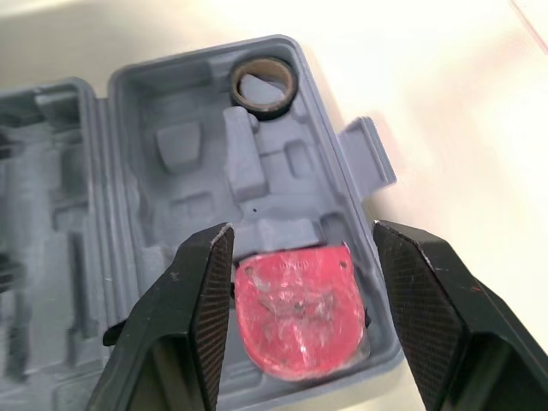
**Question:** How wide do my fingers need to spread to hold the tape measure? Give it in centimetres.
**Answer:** 5.7

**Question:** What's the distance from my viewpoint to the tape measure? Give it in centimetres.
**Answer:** 15.3

